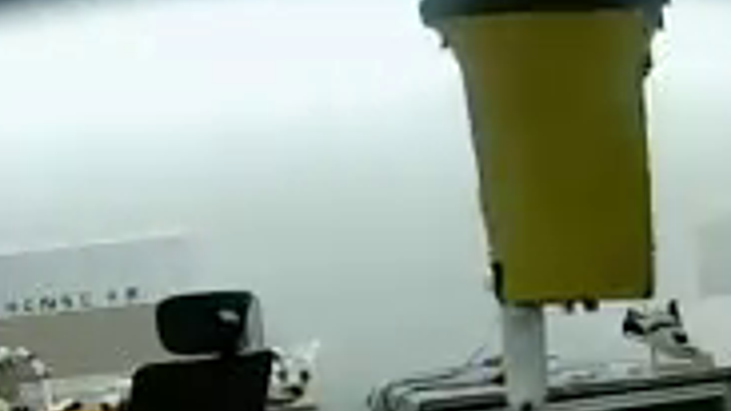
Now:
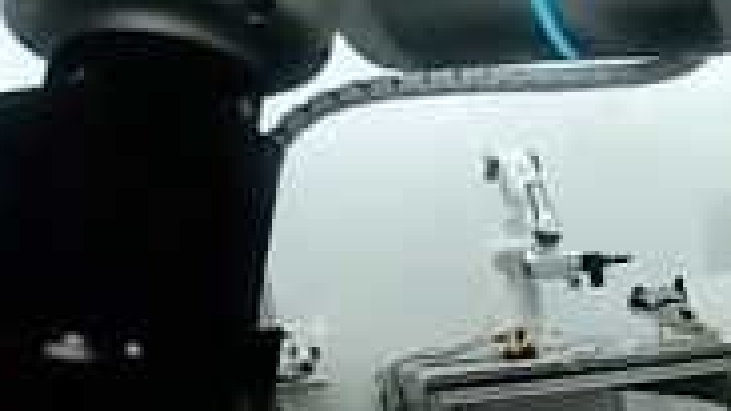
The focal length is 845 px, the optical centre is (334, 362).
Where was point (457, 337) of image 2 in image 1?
[449, 360]
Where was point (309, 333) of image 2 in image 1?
[299, 356]
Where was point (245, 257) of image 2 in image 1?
moved
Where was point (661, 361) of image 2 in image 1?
[654, 385]
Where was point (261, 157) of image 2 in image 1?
moved
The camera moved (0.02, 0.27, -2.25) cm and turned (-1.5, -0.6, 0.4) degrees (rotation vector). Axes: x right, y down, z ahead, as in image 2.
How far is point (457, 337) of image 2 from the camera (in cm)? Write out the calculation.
Same point in image 1: (449, 360)
Lens distortion: small
With the camera's turn undone = (449, 360) rotated by (1.5, 0.6, -0.4) degrees = (458, 337)
Shift in x = 458 - 457 = 1 px, too small to triangulate
Depth by eye ≈ 303.8 cm
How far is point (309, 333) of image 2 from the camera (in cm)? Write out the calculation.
Same point in image 1: (299, 356)
Lens distortion: small
With the camera's turn undone = (299, 356) rotated by (1.5, 0.6, -0.4) degrees = (308, 334)
Shift in x = 308 - 309 = -1 px, too small to triangulate
Depth by eye ≈ 296.7 cm
